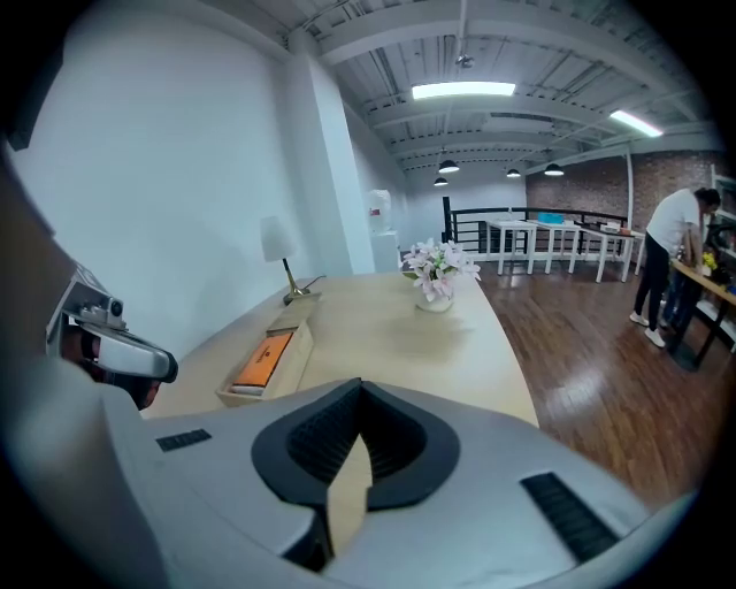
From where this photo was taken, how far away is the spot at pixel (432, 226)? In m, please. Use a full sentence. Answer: The z-distance from the camera to the spot at pixel (432, 226) is 4.99 metres.
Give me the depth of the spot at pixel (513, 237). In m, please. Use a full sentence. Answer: The distance from the camera to the spot at pixel (513, 237) is 2.43 metres.
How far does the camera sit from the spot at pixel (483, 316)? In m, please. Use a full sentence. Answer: The distance between the camera and the spot at pixel (483, 316) comes out to 0.42 metres.
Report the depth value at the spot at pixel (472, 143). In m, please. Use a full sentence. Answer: The spot at pixel (472, 143) appears at a camera distance of 3.03 metres.
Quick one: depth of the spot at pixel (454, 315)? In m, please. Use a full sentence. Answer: Relative to the camera, the spot at pixel (454, 315) sits at a depth of 0.45 metres.
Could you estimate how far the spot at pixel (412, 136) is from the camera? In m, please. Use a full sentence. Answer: The range from the camera to the spot at pixel (412, 136) is 3.32 metres.
